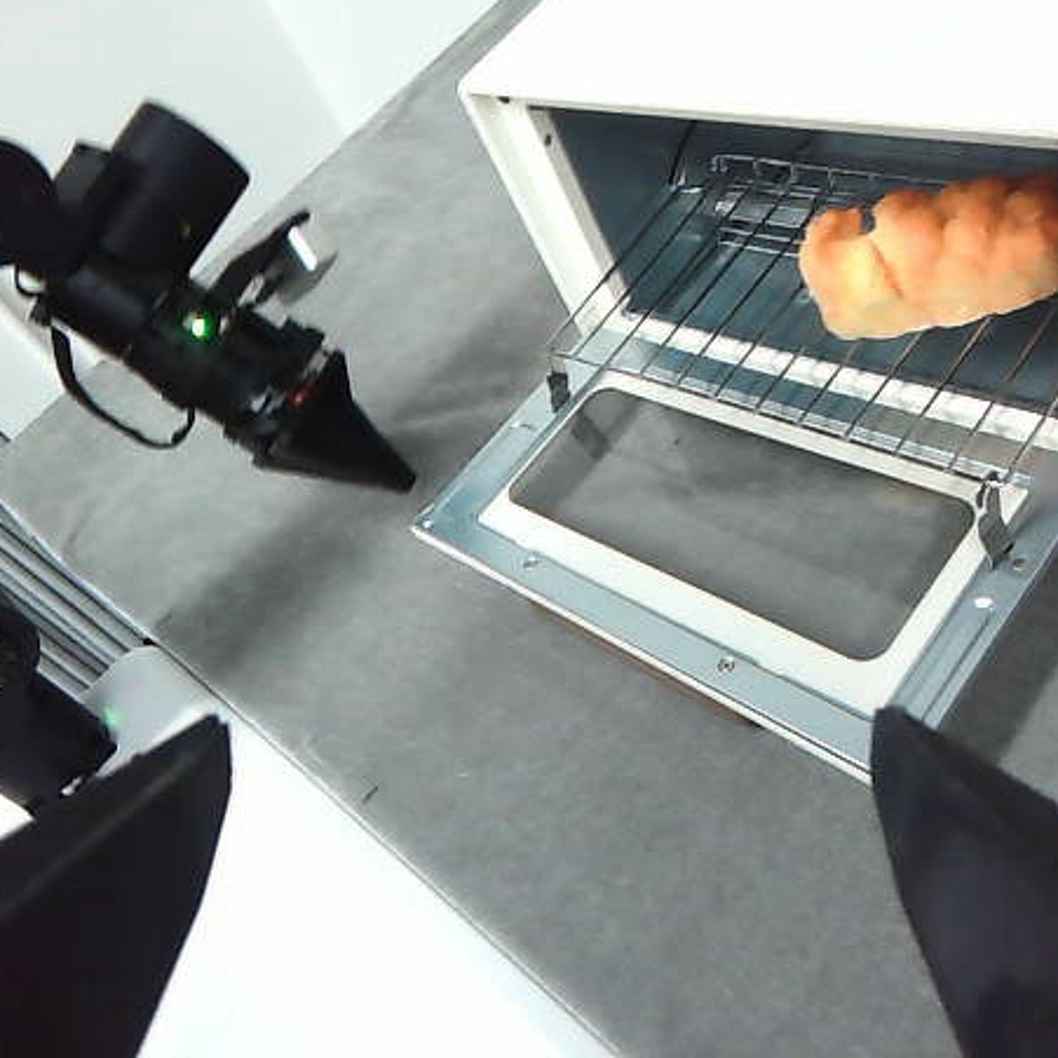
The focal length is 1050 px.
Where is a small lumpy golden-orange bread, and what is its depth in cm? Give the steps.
Location: (974, 249)
Edges: (925, 193), (949, 325)
Apparent size = √((949 - 925)² + (325 - 193)²) = 134 px
Physical size ≈ 5.6 cm
Distance from the camera = focal length × physical size / apparent size = 1050 × 5.6 / 134 = 43.9 cm
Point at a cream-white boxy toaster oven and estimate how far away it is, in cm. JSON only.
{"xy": [796, 517], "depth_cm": 52.5}
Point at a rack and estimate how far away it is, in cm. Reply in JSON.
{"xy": [702, 308], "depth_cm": 60.5}
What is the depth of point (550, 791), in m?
0.48
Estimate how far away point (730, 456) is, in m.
0.57
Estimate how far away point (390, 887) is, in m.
0.48
